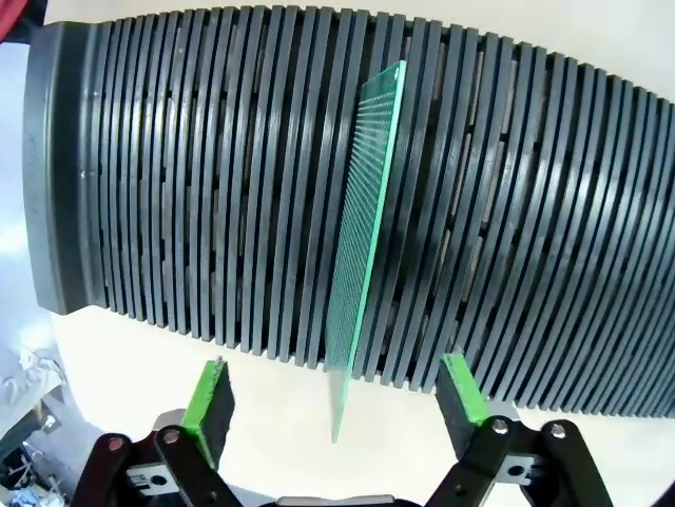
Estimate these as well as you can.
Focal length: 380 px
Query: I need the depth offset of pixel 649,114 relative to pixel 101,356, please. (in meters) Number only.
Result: -0.137
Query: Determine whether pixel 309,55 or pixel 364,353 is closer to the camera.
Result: pixel 309,55
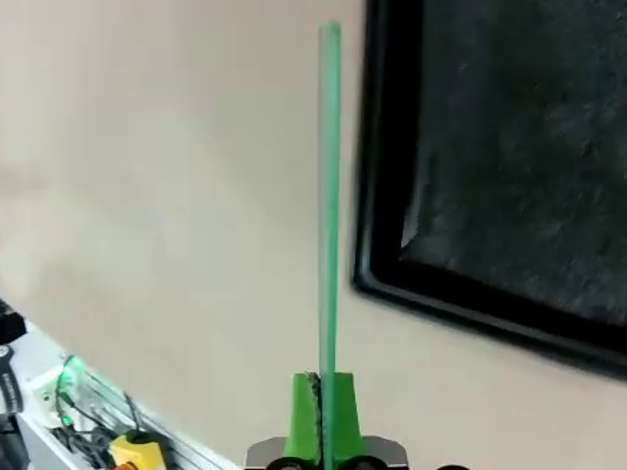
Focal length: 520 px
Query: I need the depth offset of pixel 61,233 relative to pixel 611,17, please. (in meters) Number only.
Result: 0.308
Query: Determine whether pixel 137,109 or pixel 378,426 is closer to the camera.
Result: pixel 378,426
